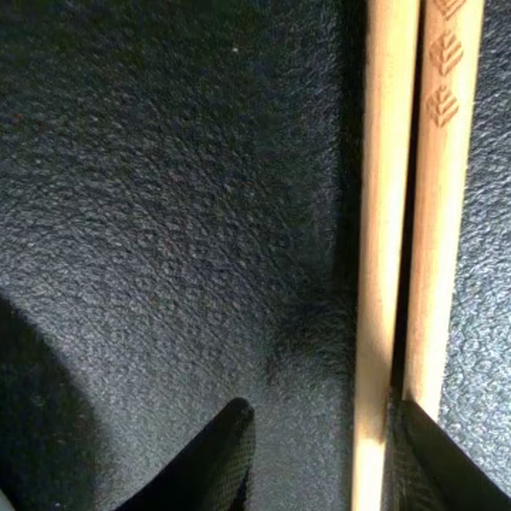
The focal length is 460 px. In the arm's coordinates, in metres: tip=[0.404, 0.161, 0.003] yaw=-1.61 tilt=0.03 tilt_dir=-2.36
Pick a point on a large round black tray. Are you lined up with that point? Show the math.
Large round black tray: pixel (128, 186)
Going straight down, the gripper lands at: (319, 394)
Error right in the picture: about -0.034 m
Error up in the picture: about 0.049 m
Picture right, in the arm's axes = (cos(yaw), sin(yaw)) = (cos(-1.61), sin(-1.61)) = (-0.039, -0.999)
Picture up, in the arm's axes = (-sin(yaw), cos(yaw)) = (0.999, -0.039)
Move = error right * picture right + error up * picture up = -0.034 * (-0.039, -0.999) + 0.049 * (0.999, -0.039) = (0.050, 0.032) m
Goal = tip + move = (0.404, 0.161) + (0.050, 0.032) = (0.454, 0.193) m
Distance to move = sqrt(0.050^2 + 0.032^2) = 0.059 m
Lined up (within 0.02 m)? 0.059 >= 0.02, so no
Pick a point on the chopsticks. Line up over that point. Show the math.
Chopsticks: pixel (418, 213)
Going straight down, the gripper lands at: (319, 394)
Error right in the picture: about 0.016 m
Error up in the picture: about 0.046 m
Picture right, in the arm's axes = (cos(yaw), sin(yaw)) = (cos(-1.61), sin(-1.61)) = (-0.039, -0.999)
Picture up, in the arm's axes = (-sin(yaw), cos(yaw)) = (0.999, -0.039)
Move = error right * picture right + error up * picture up = 0.016 * (-0.039, -0.999) + 0.046 * (0.999, -0.039) = (0.045, -0.018) m
Goal = tip + move = (0.404, 0.161) + (0.045, -0.018) = (0.449, 0.143) m
Distance to move = sqrt(0.045^2 + (-0.018)^2) = 0.048 m
Lined up to begin with (within 0.02 m)? 0.048 >= 0.02, so no
